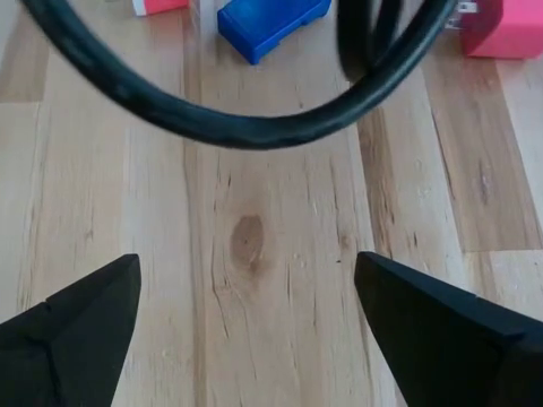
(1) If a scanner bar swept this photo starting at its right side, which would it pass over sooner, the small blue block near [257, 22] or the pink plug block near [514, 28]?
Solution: The pink plug block
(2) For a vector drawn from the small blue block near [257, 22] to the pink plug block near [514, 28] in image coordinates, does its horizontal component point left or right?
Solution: Right
